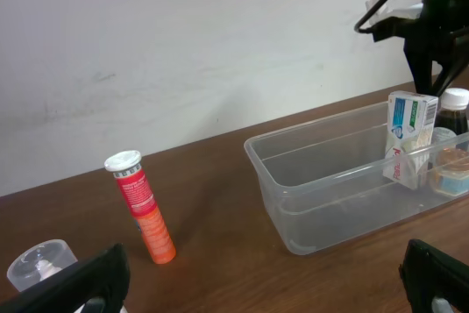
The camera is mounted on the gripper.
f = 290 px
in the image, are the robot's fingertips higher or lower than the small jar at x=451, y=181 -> Lower.
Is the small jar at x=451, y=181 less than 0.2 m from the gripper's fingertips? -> No.
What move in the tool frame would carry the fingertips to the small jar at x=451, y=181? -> Right: 0.221 m, down: 0.105 m and forward: 0.222 m.
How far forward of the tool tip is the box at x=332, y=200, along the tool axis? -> 0.166 m.
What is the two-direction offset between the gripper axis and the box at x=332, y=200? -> Right: 0.065 m and down: 0.093 m.
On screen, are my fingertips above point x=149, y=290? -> Yes.
